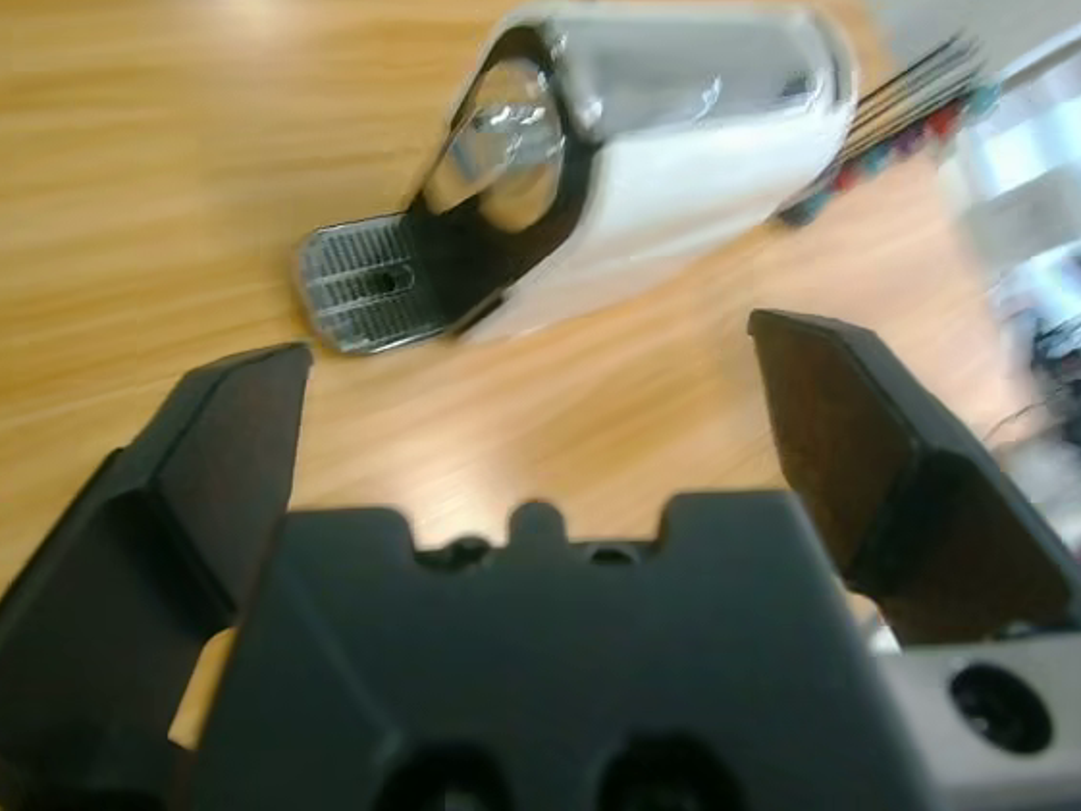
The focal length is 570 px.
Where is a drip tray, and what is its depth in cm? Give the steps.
Location: (363, 282)
Edges: (341, 224), (389, 347)
Apparent span = sqrt((389 - 341)^2 + (347 - 224)^2) = 132 px
True span ≈ 8.1 cm
Distance = focal length * true span / apparent span = 570 * 8.1 / 132 = 35.0 cm
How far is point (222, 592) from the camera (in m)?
0.086
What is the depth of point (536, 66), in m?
0.233
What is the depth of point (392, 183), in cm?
41.0
